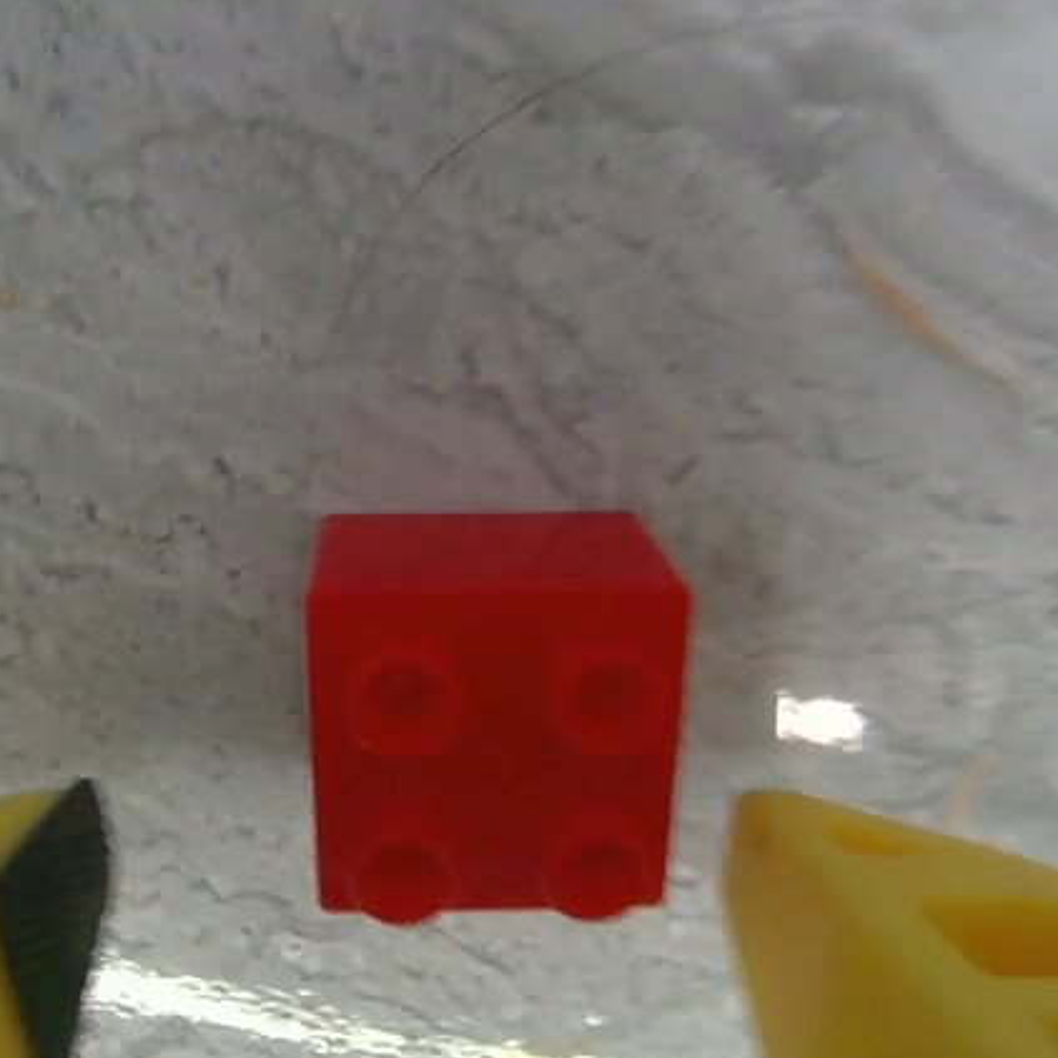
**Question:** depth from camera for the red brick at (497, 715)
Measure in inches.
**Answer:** Around 3.3 inches

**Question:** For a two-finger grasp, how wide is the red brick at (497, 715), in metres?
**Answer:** Around 0.032 metres

